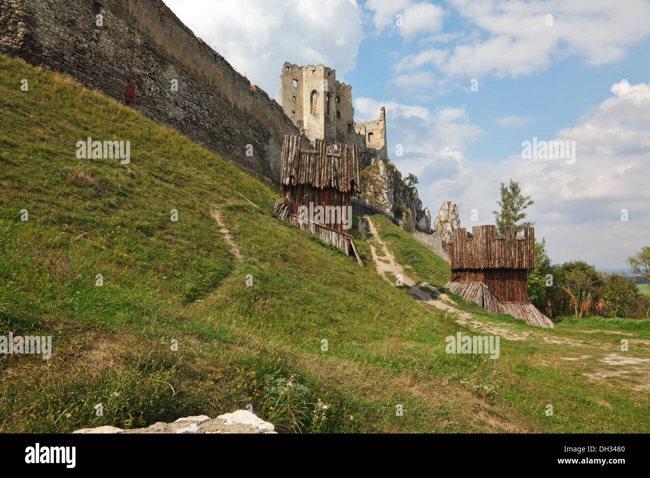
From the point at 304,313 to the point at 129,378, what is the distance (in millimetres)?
5917

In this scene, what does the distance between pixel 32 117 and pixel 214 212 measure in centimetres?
632

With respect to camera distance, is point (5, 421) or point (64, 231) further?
point (64, 231)

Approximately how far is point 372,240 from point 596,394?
22.5 m

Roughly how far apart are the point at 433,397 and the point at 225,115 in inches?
1002

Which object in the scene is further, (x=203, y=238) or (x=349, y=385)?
(x=203, y=238)

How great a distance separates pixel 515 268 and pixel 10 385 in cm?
1975

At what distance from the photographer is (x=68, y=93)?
13.6m

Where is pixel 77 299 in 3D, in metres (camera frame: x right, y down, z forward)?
(-3.80, 0.92, 5.19)

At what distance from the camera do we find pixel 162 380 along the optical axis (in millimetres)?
3693

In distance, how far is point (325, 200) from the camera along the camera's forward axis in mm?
19281

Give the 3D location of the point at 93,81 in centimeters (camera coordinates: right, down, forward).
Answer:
(-1125, -767, 1645)

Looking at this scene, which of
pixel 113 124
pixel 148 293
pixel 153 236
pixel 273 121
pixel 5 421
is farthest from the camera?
pixel 273 121

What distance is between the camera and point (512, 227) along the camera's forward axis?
60.1ft

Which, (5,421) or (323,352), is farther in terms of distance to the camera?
(323,352)

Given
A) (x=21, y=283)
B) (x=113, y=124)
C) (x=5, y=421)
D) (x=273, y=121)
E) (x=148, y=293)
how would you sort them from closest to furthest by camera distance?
1. (x=5, y=421)
2. (x=21, y=283)
3. (x=148, y=293)
4. (x=113, y=124)
5. (x=273, y=121)

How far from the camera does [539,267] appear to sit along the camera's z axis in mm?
24172

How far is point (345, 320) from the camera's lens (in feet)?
32.2

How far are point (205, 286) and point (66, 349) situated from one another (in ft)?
14.5

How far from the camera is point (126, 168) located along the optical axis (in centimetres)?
1181

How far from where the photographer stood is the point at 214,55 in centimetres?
2517

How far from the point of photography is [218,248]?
34.4 ft

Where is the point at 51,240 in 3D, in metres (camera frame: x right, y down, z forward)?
(-5.40, 0.03, 6.68)
